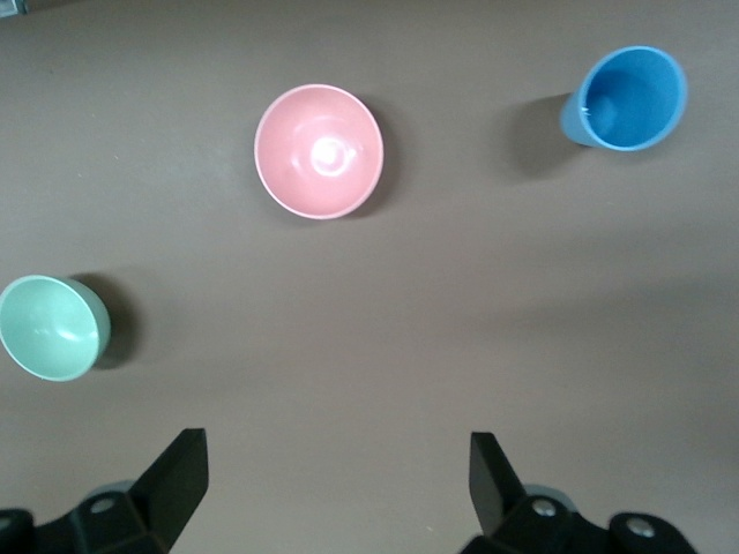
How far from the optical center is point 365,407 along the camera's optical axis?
57.3 cm

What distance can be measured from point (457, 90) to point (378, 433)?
1.394ft

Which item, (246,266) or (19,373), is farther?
(19,373)

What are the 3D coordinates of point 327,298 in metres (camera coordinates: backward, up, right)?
(-0.550, -0.024, -0.055)

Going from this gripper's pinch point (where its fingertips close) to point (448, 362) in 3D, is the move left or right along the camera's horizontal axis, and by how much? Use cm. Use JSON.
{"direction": "right", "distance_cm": 10.4}

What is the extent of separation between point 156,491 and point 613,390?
0.545 metres

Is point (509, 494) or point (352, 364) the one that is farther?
point (352, 364)

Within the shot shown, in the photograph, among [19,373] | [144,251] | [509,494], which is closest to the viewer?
[509,494]

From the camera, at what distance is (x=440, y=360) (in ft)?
1.800

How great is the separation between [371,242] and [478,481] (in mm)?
410

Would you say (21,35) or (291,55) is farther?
(21,35)

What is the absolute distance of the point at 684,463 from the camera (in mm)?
538

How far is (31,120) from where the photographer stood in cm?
55.1

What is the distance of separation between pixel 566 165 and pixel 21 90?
2.152 feet

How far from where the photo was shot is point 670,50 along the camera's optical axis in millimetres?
453

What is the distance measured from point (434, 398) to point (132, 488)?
47.6 cm

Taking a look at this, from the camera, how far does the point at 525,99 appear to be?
1.569ft

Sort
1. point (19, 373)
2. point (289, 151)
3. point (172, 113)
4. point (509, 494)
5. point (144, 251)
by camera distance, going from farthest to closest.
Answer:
point (19, 373), point (144, 251), point (172, 113), point (289, 151), point (509, 494)

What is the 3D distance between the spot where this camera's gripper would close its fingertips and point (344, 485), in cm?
48.9

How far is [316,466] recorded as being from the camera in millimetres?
599

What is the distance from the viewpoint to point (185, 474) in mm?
132

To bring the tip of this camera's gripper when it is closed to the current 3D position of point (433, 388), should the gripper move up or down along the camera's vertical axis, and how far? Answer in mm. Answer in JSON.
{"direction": "down", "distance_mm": 77}

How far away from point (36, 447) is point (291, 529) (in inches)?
15.54

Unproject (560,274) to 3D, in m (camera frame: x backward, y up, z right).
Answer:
(-0.511, 0.005, 0.216)

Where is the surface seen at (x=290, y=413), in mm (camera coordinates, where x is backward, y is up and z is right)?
(-588, -178, -108)

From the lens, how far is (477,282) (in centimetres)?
52.4

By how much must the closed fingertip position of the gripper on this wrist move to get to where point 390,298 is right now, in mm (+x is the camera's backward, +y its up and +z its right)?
(-377, 36, 33)
